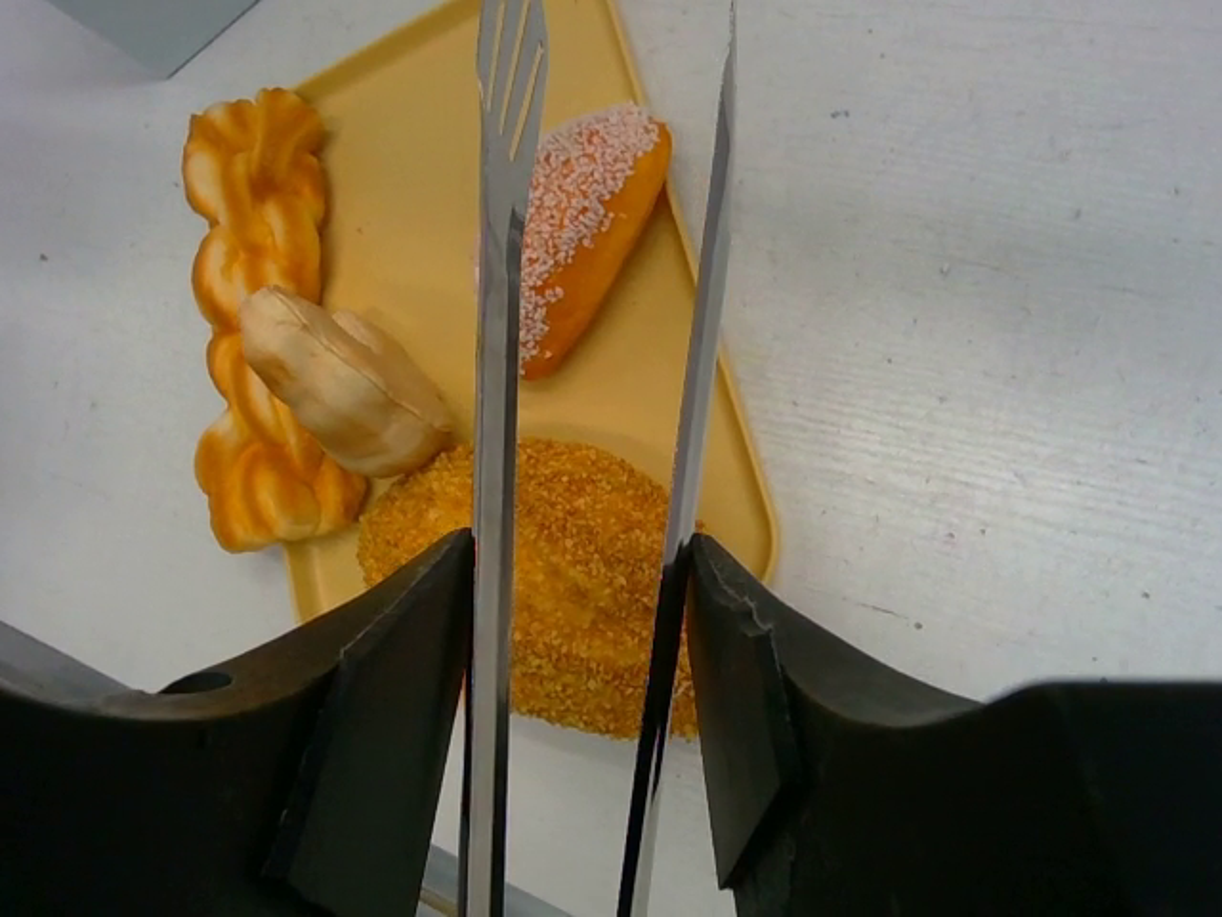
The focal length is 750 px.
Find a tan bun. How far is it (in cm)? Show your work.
Location: (350, 383)
Edge pixels: (266, 289), (421, 463)
Size in the image = √((421 - 266)² + (463 - 289)²) = 233 px
True size ≈ 8.1 cm
Distance = focal length · true size / size in the image = 750 · 8.1 / 233 = 26.1 cm
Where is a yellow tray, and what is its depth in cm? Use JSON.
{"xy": [396, 104], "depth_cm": 36.6}
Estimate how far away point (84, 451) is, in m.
0.417
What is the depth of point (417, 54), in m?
0.364
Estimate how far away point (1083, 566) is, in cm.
25.6
